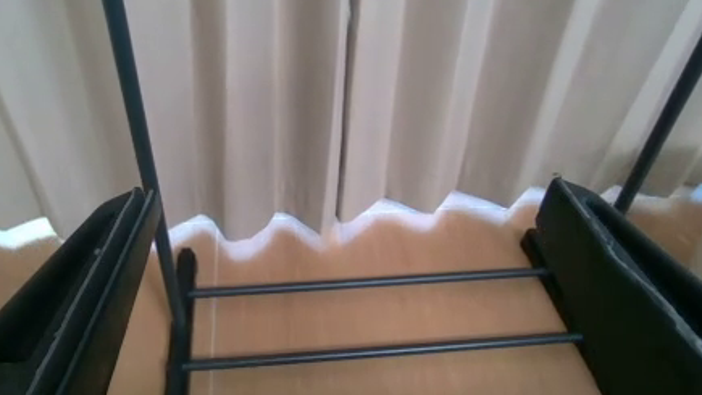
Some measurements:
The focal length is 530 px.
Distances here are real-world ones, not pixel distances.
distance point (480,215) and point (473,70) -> 39.3 centimeters.
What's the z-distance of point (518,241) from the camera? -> 123.6 centimeters.
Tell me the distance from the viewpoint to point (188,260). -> 109.9 centimeters.
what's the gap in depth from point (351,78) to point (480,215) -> 34.4 centimeters.
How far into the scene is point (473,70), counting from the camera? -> 103.9 centimeters.
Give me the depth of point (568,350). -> 101.0 centimeters.
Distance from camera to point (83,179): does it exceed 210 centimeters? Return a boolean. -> False
